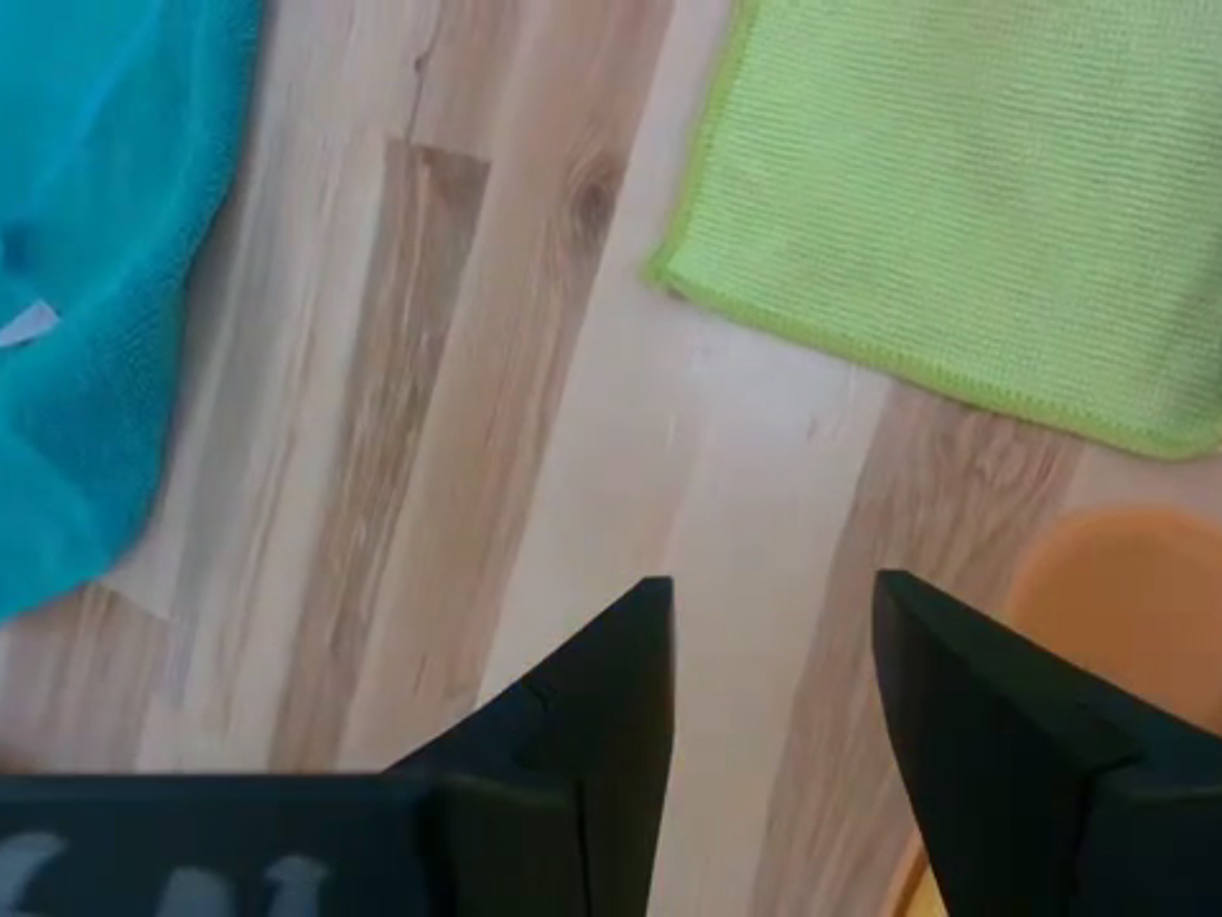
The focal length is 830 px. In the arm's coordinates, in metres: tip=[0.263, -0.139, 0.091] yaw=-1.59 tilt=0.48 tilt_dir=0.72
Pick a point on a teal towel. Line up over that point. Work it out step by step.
Teal towel: pixel (59, 164)
Going straight down, the gripper lands at: (871, 544)
Offset right in the image ~ -0.290 m
Offset up in the image ~ 0.130 m
Image right, in the arm's axes = (cos(yaw), sin(yaw)) = (cos(-1.59), sin(-1.59)) = (-0.019, -1.000)
Image up, in the arm's axes = (-sin(yaw), cos(yaw)) = (1.000, -0.019)
Move = offset right * image right + offset up * image up = -0.290 * (-0.019, -1.000) + 0.130 * (1.000, -0.019) = (0.136, 0.288) m
Goal = tip + move = (0.263, -0.139) + (0.136, 0.288) = (0.399, 0.149) m
Distance to move = sqrt(0.136**2 + 0.288**2) = 0.318 m
Lined up already (within 0.02 m)? 0.318 >= 0.02, so no
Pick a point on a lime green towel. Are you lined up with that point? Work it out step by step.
Lime green towel: pixel (1123, 215)
Going straight down, the gripper lands at: (871, 544)
Offset right in the image ~ 0.057 m
Offset up in the image ~ 0.076 m
Image right, in the arm's axes = (cos(yaw), sin(yaw)) = (cos(-1.59), sin(-1.59)) = (-0.019, -1.000)
Image up, in the arm's axes = (-sin(yaw), cos(yaw)) = (1.000, -0.019)
Move = offset right * image right + offset up * image up = 0.057 * (-0.019, -1.000) + 0.076 * (1.000, -0.019) = (0.075, -0.058) m
Goal = tip + move = (0.263, -0.139) + (0.075, -0.058) = (0.338, -0.197) m
Distance to move = sqrt(0.075**2 + (-0.058)**2) = 0.095 m
Lined up (within 0.02 m)? 0.095 >= 0.02, so no
